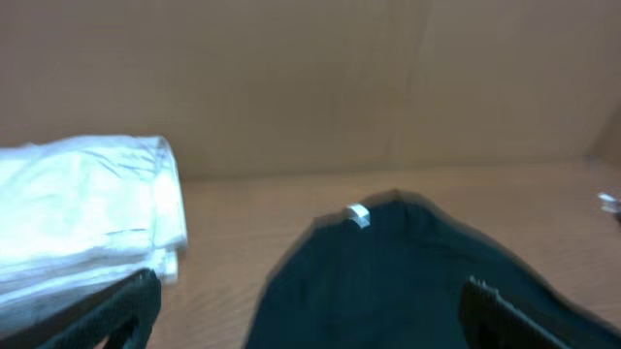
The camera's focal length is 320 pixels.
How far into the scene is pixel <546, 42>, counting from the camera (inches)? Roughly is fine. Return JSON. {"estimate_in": 25}
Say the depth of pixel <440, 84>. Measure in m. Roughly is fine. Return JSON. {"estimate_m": 0.63}
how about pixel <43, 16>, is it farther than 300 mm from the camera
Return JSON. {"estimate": true}
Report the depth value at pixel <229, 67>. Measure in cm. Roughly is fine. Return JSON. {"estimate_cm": 50}
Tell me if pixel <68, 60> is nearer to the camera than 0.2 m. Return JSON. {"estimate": false}
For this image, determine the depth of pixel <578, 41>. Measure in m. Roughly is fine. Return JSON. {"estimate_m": 0.65}
